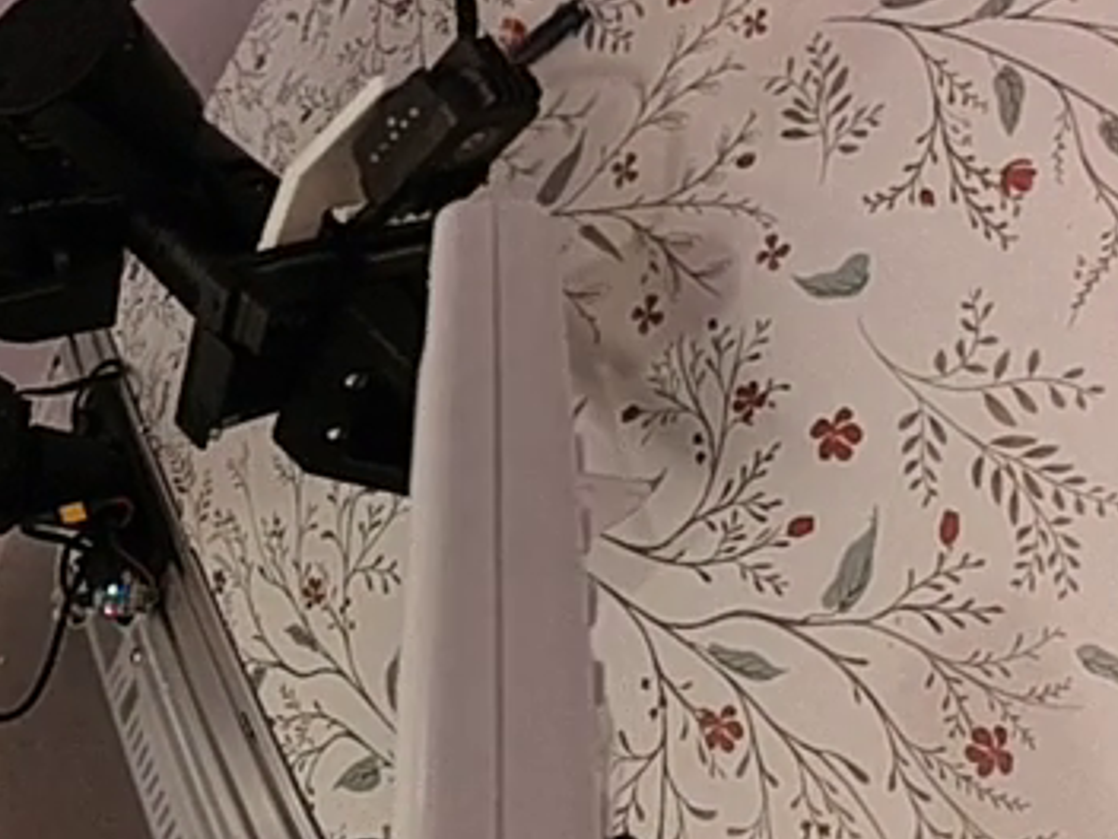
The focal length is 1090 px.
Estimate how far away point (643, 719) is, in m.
0.335
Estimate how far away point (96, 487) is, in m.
0.648
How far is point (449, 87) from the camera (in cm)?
27.9
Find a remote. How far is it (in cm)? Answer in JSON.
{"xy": [500, 522], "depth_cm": 9.5}
